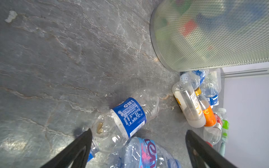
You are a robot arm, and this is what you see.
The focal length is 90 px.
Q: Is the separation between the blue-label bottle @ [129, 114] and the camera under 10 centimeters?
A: No
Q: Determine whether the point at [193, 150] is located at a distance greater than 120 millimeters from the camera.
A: No
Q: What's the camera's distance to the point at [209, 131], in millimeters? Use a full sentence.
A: The camera sees the point at [209, 131] at a depth of 415 millimeters.
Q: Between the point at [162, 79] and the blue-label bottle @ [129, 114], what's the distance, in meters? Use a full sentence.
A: The segment joining the point at [162, 79] and the blue-label bottle @ [129, 114] has a length of 0.173 meters.
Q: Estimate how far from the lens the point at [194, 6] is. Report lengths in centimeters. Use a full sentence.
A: The range from the camera to the point at [194, 6] is 17.5 centimeters.
